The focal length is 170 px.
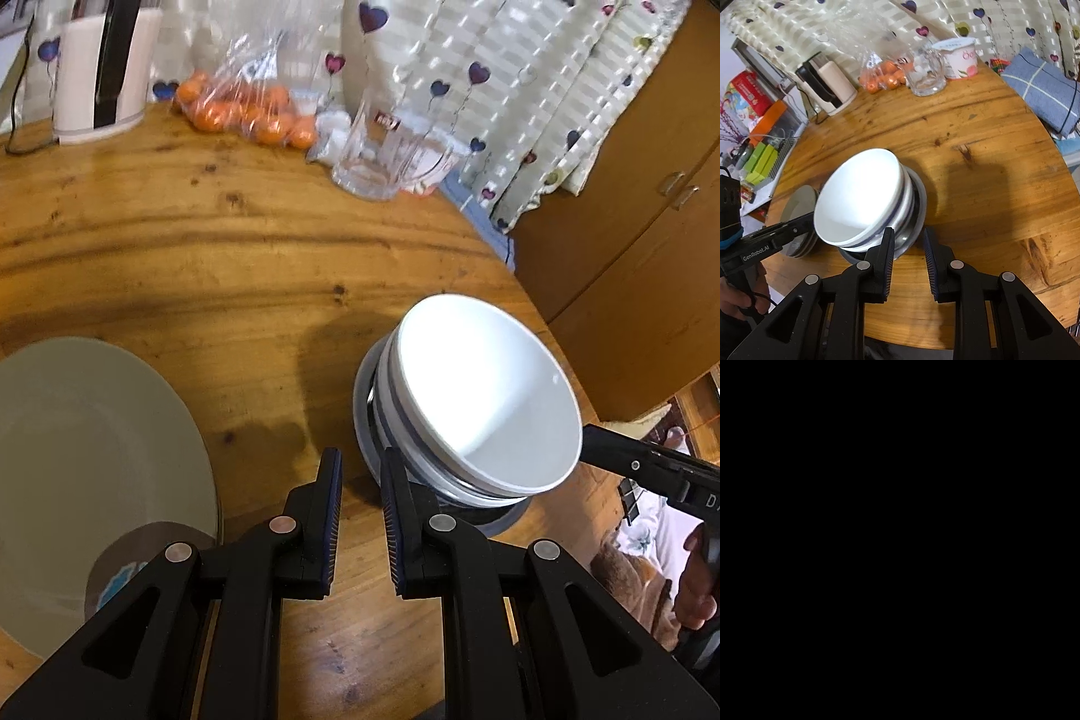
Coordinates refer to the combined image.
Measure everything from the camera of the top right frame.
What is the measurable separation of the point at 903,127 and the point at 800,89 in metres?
0.601

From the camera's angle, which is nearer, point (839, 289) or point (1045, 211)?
point (839, 289)

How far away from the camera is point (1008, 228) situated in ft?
0.473

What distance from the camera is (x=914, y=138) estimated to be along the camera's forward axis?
0.281m

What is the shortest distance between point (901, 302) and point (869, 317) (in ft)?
0.171

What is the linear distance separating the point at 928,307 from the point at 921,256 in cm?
5.9

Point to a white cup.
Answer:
[959, 57]

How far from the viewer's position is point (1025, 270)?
11.3cm

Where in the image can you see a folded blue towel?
[1045,88]

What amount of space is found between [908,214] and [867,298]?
8.5 cm

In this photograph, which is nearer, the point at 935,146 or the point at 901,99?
the point at 935,146

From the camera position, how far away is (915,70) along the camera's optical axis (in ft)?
0.962

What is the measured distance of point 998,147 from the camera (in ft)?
0.648

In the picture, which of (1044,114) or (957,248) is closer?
(957,248)

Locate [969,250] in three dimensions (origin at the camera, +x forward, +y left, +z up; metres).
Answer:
(0.154, -0.071, -0.072)

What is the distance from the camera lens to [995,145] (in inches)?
7.90

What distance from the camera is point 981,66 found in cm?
32.6

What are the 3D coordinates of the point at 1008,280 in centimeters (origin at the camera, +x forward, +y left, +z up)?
(5.6, -4.9, -4.5)

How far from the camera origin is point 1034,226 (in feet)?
0.424
